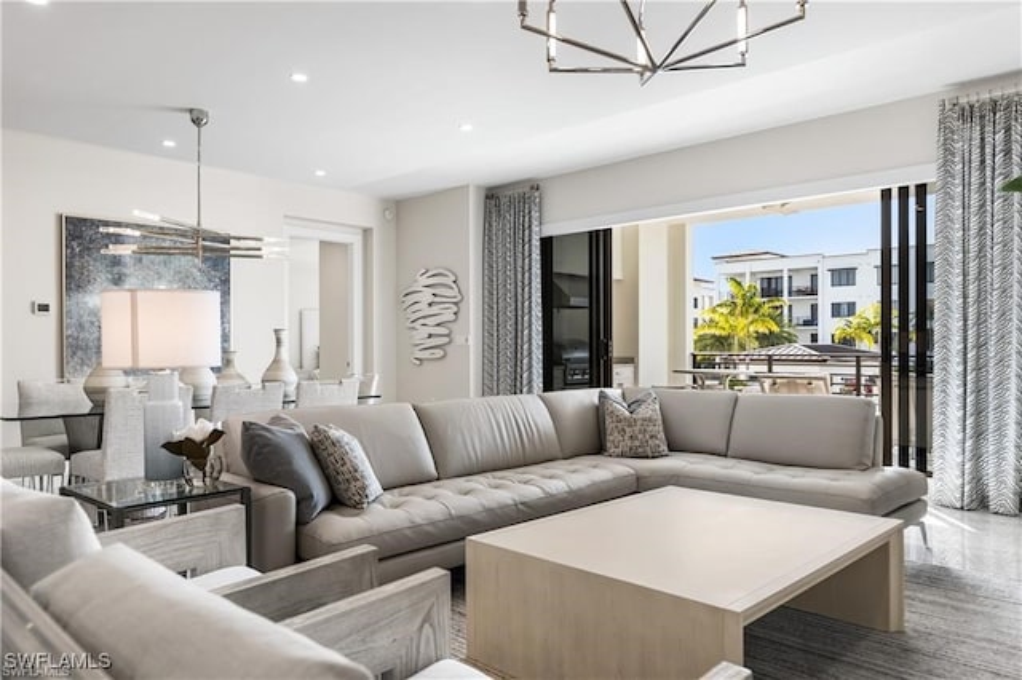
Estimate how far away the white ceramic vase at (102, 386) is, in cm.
415.0
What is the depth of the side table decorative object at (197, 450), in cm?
268.8
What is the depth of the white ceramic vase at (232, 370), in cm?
464.5
